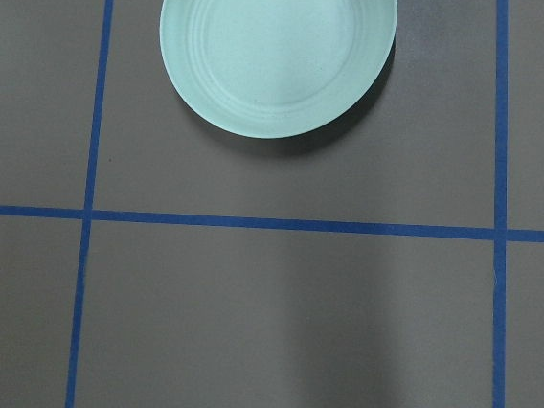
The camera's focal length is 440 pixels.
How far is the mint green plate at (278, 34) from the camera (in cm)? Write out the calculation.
Actual span ≈ 22.4 cm
Edges: (161, 43), (392, 43)
Span in the image = 392 - 161 = 231 px
Distance = focal length × actual span / span in the image = 440 × 22.4 / 231 = 42.7 cm
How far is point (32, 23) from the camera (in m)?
0.50
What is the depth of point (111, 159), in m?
0.47
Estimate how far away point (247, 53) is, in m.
0.44
